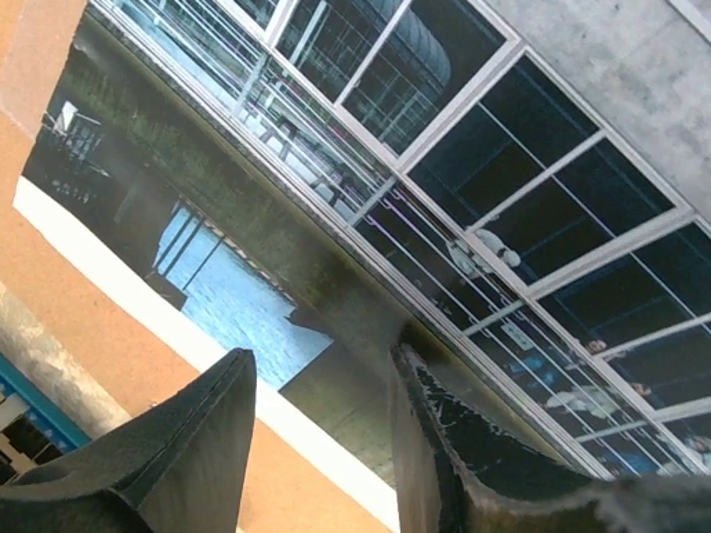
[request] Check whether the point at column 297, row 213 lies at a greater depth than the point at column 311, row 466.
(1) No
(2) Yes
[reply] 1
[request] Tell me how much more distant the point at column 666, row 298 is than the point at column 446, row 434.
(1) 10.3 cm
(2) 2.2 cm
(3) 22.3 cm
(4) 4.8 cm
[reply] 4
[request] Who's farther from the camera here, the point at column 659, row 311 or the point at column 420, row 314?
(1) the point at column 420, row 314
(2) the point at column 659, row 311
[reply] 1
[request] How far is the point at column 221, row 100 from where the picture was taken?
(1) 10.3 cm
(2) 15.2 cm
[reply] 2
